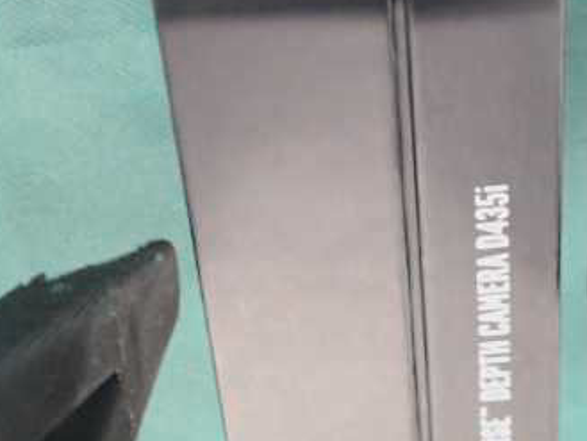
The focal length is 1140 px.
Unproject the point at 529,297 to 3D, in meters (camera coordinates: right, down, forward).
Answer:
(0.033, 0.011, 0.159)

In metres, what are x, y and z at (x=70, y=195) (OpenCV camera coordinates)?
(-0.050, -0.006, 0.258)

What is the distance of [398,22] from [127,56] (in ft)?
0.366

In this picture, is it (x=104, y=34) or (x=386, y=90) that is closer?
(x=386, y=90)

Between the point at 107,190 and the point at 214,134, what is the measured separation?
0.110 meters

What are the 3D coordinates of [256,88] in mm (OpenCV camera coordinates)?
(-5, -17, 148)

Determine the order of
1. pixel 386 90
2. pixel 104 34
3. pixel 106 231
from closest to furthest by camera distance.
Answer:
1. pixel 386 90
2. pixel 104 34
3. pixel 106 231

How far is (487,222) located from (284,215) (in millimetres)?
28

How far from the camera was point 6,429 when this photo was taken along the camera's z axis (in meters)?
0.111

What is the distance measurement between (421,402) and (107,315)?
0.180ft

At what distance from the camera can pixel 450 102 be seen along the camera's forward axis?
0.477 feet

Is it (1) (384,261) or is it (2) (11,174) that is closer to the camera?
(1) (384,261)

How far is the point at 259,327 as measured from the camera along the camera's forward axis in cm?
16.8

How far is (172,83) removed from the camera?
0.149 metres

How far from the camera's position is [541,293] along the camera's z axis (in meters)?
0.159

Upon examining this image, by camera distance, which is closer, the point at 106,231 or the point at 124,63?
the point at 124,63

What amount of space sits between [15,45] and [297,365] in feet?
0.355

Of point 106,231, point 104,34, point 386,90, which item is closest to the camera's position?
point 386,90

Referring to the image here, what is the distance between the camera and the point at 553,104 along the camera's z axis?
5.69 inches

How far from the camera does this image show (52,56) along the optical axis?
24.2cm

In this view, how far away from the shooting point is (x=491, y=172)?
150 mm

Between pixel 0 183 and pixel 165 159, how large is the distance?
37 mm

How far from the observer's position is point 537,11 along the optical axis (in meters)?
0.139
